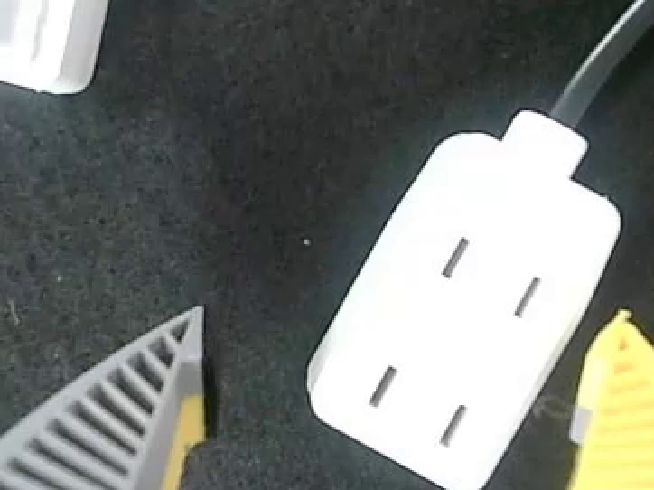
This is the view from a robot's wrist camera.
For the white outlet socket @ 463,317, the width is 3.0 centimeters.
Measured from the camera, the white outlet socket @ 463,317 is 11.8 centimeters away.
